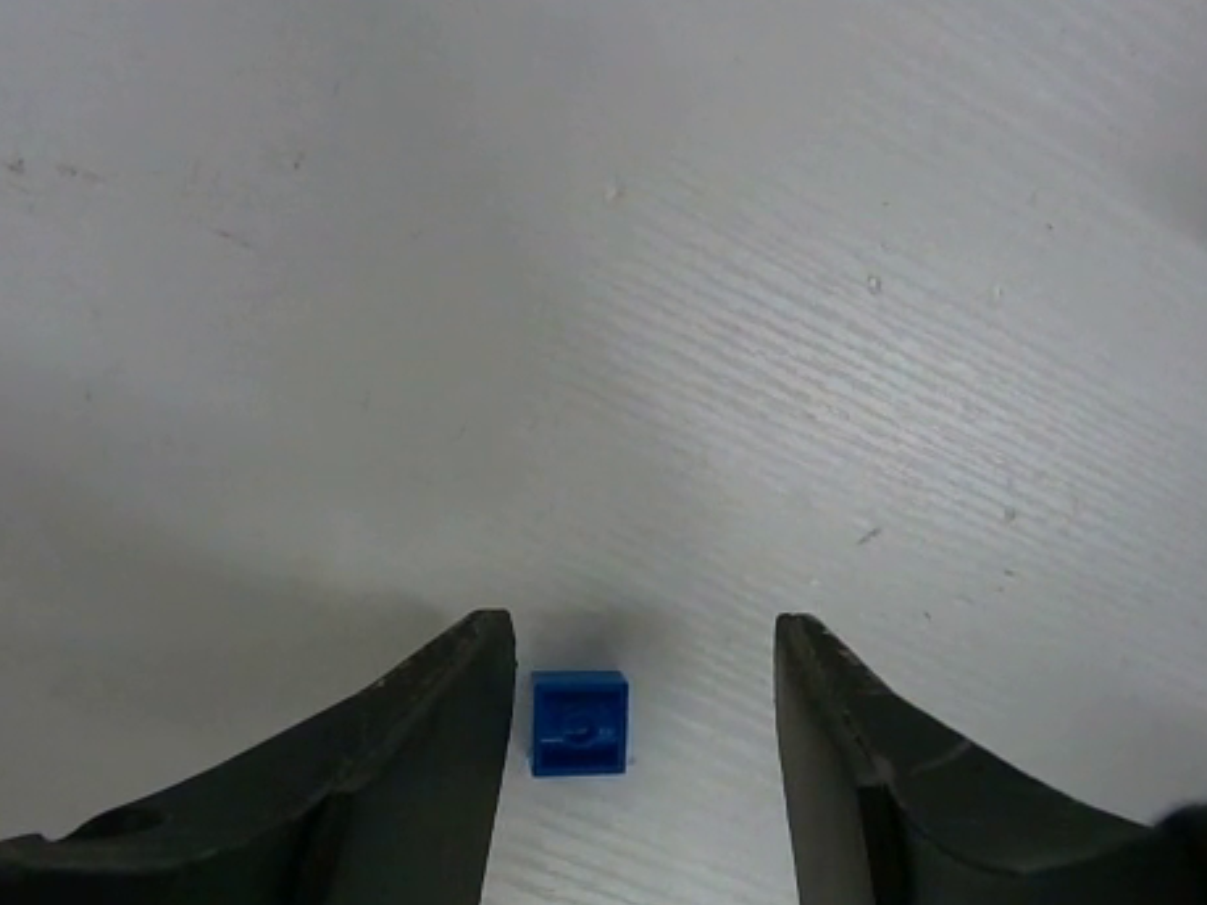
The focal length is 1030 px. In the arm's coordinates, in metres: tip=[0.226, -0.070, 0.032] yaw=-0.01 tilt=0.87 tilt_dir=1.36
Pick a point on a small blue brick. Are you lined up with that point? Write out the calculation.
Small blue brick: pixel (577, 703)
Going straight down, the gripper lands at: (623, 609)
Offset right in the picture: about -0.009 m
Offset up in the picture: about -0.015 m
Picture right, in the arm's axes = (cos(yaw), sin(yaw)) = (cos(-0.01), sin(-0.01)) = (1.000, -0.010)
Picture up, in the arm's axes = (-sin(yaw), cos(yaw)) = (0.010, 1.000)
Move = offset right * picture right + offset up * picture up = -0.009 * (1.000, -0.010) + (-0.015) * (0.010, 1.000) = (-0.009, -0.015) m
Goal = tip + move = (0.226, -0.070) + (-0.009, -0.015) = (0.217, -0.085) m
Distance to move = sqrt((-0.009)^2 + (-0.015)^2) = 0.017 m
Lined up (within 0.02 m)? 0.017 < 0.02, so yes
